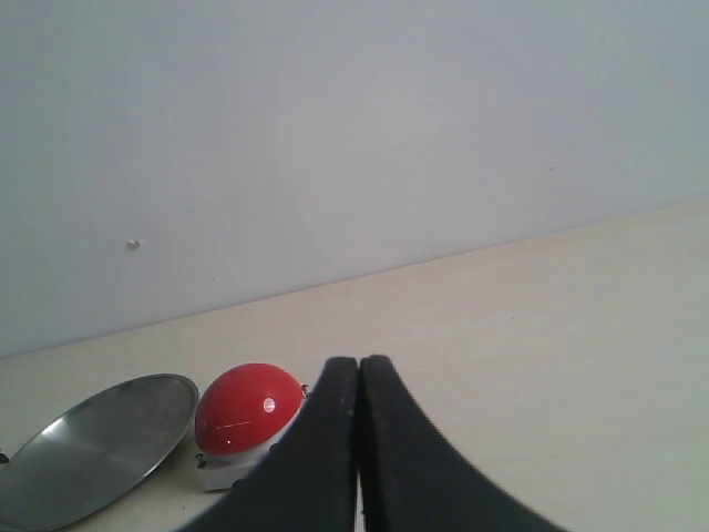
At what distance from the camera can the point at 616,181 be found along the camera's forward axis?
623 mm

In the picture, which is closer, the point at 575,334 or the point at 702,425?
the point at 702,425

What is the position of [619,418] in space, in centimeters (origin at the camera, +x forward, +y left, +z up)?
(38.0, -18.4, -12.0)

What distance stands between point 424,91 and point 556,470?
1.328ft

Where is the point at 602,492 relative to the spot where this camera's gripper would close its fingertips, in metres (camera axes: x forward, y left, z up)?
(0.213, -0.149, -0.116)

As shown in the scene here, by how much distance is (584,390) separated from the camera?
41.4cm

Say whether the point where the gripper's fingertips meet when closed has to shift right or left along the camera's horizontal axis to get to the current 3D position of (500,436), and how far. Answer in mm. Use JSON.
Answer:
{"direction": "right", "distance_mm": 105}

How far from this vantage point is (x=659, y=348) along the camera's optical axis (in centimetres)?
43.0

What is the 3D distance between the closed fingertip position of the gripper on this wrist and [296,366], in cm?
46.1

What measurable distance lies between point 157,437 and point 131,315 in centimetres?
30.7

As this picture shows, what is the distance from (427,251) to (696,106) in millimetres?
327

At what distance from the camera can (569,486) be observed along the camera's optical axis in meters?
0.34

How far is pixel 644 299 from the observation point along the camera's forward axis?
0.49 metres

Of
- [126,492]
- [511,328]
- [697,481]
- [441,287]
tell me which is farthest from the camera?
[441,287]

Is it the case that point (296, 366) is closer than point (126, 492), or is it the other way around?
point (126, 492)

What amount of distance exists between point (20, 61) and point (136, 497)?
20.21 inches

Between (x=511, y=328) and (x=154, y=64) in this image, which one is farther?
(x=154, y=64)

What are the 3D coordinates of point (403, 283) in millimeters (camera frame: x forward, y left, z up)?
(664, -62, -48)

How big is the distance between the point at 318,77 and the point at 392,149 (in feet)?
0.38

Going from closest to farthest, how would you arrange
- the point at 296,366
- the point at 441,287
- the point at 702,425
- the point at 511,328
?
the point at 702,425, the point at 511,328, the point at 296,366, the point at 441,287

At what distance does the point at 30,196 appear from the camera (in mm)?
733

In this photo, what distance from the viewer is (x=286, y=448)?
0.08 meters

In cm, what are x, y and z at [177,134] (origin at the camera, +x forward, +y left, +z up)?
(66.6, 21.3, 13.3)

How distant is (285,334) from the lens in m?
0.64

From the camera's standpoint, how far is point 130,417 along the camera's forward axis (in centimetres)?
58.5

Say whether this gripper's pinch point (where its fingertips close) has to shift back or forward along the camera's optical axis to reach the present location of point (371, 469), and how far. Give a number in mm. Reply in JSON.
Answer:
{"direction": "back", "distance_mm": 29}

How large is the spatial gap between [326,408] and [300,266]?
638 mm
